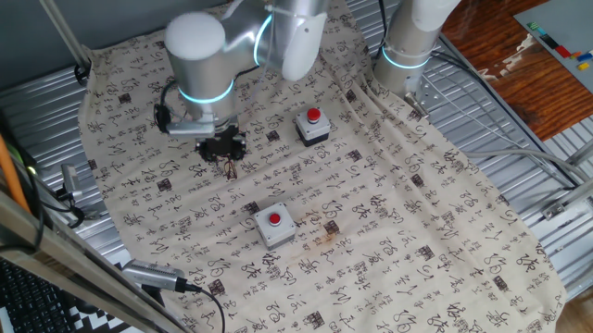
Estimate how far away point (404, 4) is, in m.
0.950
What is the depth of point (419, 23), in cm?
94.8
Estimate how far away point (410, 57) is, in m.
1.047
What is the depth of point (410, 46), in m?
1.015
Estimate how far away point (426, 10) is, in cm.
90.6
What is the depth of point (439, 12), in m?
0.921
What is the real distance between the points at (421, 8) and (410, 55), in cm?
15.2
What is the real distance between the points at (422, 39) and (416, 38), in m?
0.014
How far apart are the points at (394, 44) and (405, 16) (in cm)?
9.0
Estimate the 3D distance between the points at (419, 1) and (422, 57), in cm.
19.5
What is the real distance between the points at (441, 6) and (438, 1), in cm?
2.2
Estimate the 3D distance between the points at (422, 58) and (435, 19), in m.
0.131
